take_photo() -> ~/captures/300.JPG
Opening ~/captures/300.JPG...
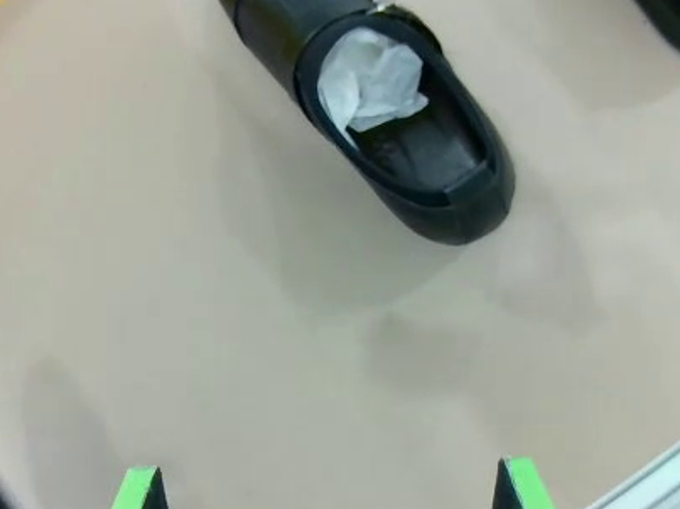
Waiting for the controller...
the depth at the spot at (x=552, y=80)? Roughly 37.3 centimeters from the viewpoint.
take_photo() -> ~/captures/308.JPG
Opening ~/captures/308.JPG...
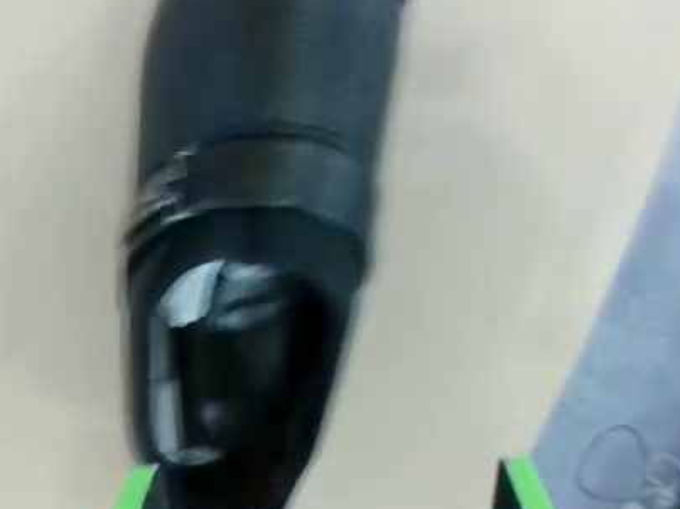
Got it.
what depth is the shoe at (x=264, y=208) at It's about 16.0 centimeters away.
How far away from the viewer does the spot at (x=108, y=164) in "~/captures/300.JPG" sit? It's 42.7 centimeters away.
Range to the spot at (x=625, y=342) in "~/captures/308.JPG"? 145.2 centimeters, roughly.
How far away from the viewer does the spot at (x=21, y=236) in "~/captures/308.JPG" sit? It's 23.6 centimeters away.
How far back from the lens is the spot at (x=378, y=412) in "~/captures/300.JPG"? About 38.2 centimeters.
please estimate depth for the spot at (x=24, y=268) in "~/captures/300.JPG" About 43.7 centimeters from the camera.
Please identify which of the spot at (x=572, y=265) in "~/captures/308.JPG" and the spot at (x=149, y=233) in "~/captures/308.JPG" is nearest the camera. Going with the spot at (x=149, y=233) in "~/captures/308.JPG".
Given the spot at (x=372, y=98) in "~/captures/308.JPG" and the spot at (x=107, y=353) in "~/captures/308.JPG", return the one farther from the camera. My answer is the spot at (x=107, y=353) in "~/captures/308.JPG".
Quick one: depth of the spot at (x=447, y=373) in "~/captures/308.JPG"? The depth is 30.0 centimeters.
